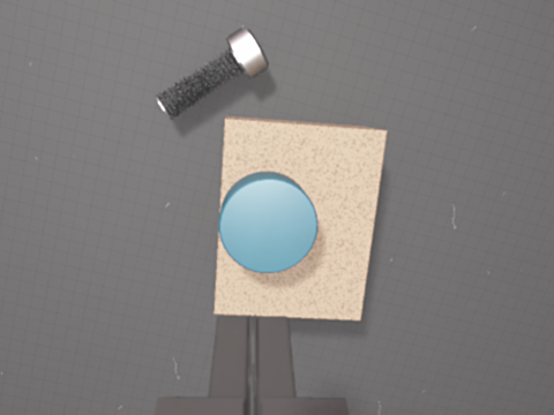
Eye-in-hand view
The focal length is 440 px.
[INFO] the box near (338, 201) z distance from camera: 282 mm
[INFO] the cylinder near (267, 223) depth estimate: 253 mm
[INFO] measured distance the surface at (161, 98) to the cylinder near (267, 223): 111 mm
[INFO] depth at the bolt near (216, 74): 285 mm
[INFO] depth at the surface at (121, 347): 347 mm
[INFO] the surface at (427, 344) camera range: 371 mm
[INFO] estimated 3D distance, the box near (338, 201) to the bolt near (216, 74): 113 mm
